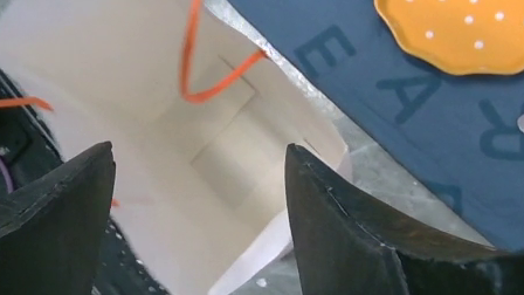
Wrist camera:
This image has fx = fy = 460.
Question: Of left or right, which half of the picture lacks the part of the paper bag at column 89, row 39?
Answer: right

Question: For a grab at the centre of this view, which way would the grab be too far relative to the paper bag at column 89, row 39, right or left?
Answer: right

